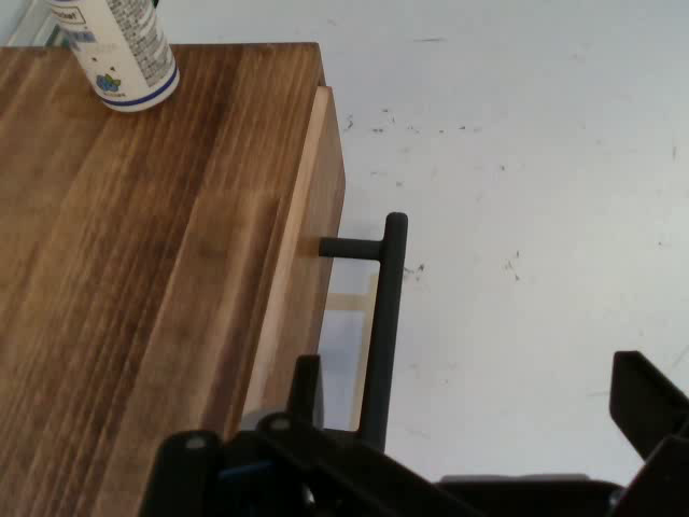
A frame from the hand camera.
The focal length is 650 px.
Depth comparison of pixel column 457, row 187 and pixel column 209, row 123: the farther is pixel column 457, row 187.
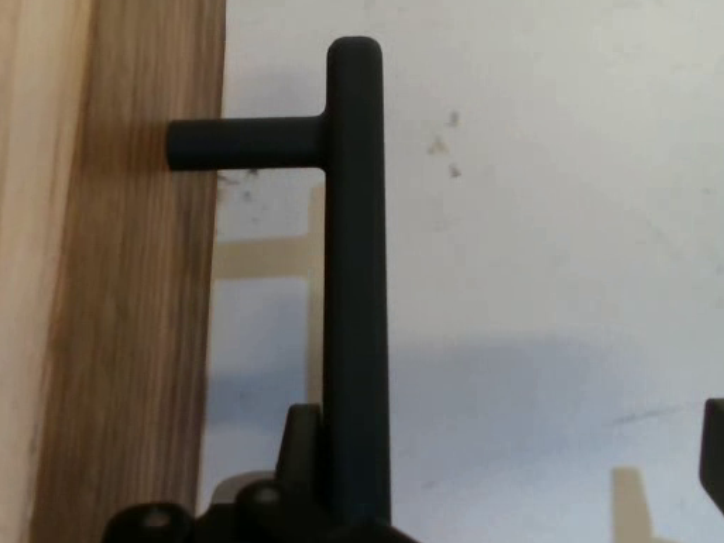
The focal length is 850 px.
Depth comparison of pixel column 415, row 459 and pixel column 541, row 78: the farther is pixel column 541, row 78.
